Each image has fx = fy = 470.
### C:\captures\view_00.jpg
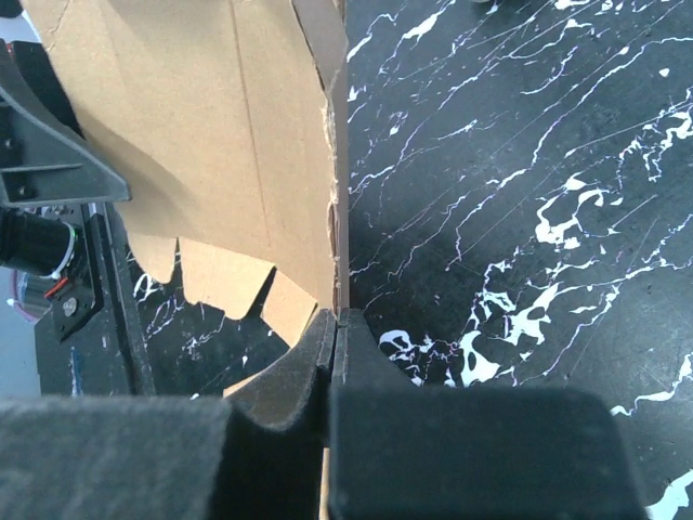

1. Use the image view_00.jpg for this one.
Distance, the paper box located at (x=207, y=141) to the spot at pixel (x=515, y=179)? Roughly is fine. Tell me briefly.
Just about 172 mm.
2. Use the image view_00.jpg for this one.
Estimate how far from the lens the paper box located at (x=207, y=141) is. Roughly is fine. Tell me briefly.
Its depth is about 206 mm.
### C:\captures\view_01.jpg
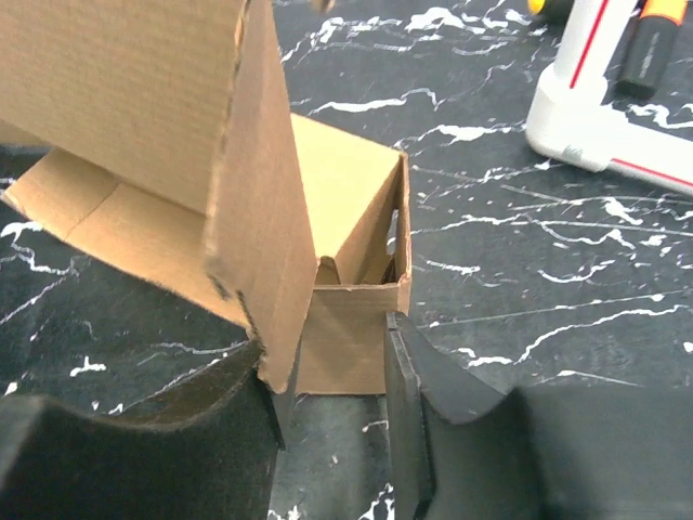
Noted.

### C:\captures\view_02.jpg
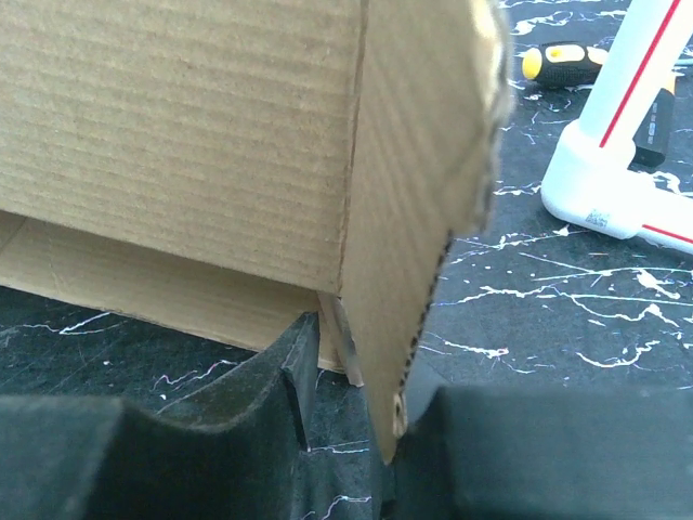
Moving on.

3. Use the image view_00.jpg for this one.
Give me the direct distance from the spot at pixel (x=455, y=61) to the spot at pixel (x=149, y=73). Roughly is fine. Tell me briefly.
approx 208 mm
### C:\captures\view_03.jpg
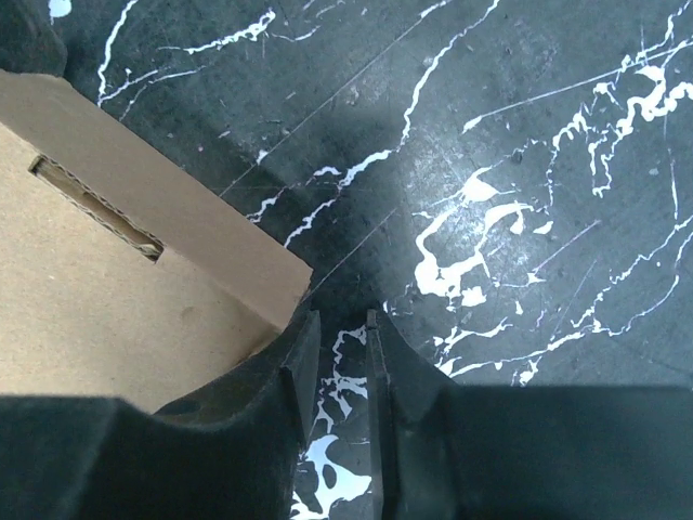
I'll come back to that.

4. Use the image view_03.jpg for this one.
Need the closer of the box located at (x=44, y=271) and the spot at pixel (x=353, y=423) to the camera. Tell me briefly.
It's the box located at (x=44, y=271).
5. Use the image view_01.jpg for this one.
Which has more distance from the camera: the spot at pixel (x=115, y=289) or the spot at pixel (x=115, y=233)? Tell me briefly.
It's the spot at pixel (x=115, y=289).
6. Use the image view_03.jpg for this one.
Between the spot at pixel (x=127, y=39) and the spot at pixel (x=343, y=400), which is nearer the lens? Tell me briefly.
The spot at pixel (x=127, y=39), it seems.
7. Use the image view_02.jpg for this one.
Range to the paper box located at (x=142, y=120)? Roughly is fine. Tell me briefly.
107 mm from the camera.
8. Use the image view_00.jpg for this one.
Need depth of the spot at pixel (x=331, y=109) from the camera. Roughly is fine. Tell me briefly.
The depth is 149 mm.
